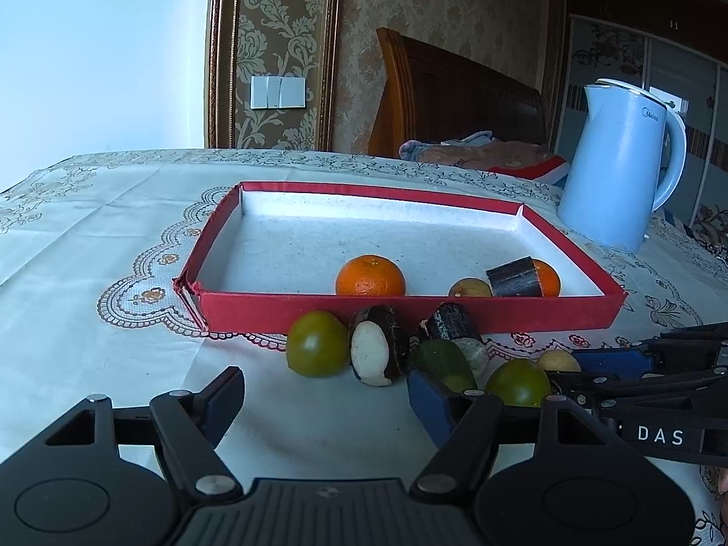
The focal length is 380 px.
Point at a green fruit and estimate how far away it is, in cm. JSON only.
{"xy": [318, 338], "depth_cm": 18.3}
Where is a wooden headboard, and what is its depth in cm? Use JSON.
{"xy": [438, 96], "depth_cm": 130.6}
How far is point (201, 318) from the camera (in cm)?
20.2
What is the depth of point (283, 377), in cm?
19.3
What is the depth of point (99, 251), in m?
0.291
